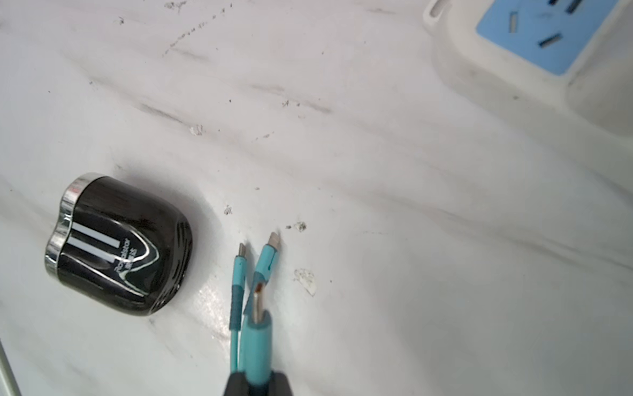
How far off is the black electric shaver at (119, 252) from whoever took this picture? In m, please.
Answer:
0.15
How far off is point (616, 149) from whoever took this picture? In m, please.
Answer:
0.14
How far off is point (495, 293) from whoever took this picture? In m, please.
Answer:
0.16
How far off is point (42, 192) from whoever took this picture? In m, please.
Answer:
0.19
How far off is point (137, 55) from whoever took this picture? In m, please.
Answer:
0.19
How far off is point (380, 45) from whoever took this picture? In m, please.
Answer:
0.18
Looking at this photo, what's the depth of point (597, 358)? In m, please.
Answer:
0.16
